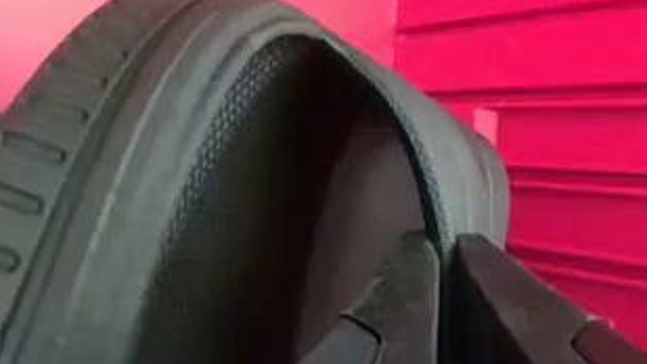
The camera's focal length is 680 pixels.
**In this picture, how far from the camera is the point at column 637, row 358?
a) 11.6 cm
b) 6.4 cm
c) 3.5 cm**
b

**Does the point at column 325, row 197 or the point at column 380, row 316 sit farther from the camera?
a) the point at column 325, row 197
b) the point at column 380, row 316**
a

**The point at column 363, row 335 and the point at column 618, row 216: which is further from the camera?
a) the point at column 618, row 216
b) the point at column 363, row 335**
a

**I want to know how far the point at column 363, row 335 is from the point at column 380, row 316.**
0.5 cm

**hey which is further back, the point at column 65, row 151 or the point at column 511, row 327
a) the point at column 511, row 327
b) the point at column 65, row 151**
b

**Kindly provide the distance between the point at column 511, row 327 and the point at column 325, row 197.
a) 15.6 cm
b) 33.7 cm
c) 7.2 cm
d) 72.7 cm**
c

